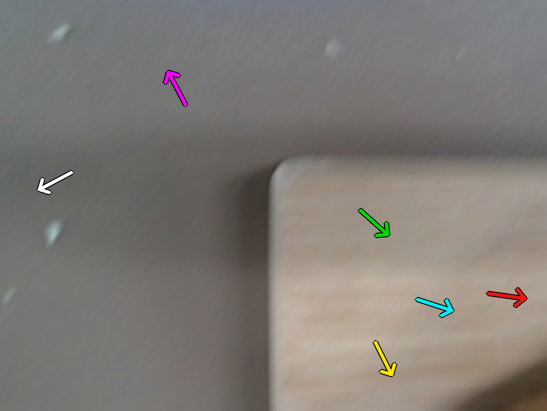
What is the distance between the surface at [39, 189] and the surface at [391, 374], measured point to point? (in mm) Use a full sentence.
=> In the real scene, the surface at [39, 189] and the surface at [391, 374] are separated by 88 millimeters, point to point.
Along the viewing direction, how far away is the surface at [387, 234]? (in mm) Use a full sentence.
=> From the viewpoint of this photo, the surface at [387, 234] is 149 millimeters away.
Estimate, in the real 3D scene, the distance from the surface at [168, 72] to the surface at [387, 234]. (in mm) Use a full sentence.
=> Between the surface at [168, 72] and the surface at [387, 234], the distance is 58 millimeters.
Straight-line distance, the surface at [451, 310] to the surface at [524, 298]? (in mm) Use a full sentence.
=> The Euclidean distance from the surface at [451, 310] to the surface at [524, 298] measures 19 millimeters.
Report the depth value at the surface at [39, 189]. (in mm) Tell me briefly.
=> The depth of the surface at [39, 189] is 154 millimeters.
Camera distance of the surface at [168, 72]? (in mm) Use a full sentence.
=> From where the picture was taken, the surface at [168, 72] is about 150 millimeters away.
